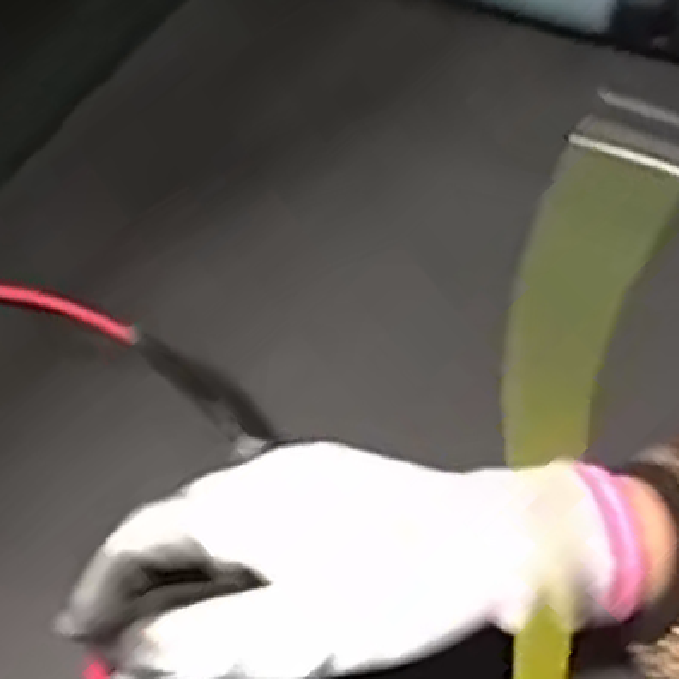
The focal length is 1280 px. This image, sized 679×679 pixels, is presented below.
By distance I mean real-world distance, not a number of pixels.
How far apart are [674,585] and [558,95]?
1.162 feet

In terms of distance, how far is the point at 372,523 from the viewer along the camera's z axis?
1.348ft

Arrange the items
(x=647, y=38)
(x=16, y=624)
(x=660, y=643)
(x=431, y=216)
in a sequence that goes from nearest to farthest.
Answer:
(x=660, y=643)
(x=16, y=624)
(x=647, y=38)
(x=431, y=216)

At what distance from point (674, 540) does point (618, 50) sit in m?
0.351

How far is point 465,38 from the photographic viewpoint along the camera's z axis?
69.4cm

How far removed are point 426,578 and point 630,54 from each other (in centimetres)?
38.3

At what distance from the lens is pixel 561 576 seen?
39.4cm

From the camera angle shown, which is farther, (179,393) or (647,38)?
(647,38)

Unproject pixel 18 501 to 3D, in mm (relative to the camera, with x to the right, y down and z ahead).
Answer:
(-121, 61, 488)

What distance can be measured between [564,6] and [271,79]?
186 mm

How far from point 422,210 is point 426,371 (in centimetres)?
10.4

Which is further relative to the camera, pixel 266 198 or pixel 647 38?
pixel 266 198

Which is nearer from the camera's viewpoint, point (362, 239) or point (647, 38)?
point (647, 38)

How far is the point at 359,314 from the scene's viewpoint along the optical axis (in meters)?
0.802

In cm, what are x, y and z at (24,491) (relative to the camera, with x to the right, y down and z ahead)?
(-11.9, 5.7, 49.0)

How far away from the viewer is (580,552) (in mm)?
393

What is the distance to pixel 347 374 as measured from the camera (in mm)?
818

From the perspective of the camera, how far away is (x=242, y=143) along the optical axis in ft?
2.585

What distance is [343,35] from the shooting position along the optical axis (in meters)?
0.725

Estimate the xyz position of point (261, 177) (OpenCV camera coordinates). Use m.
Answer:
(-0.048, -0.101, 0.793)

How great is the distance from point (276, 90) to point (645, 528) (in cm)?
43.6

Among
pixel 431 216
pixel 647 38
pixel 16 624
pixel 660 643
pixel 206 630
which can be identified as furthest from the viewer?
pixel 431 216

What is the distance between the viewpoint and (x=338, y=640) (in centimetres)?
38.1
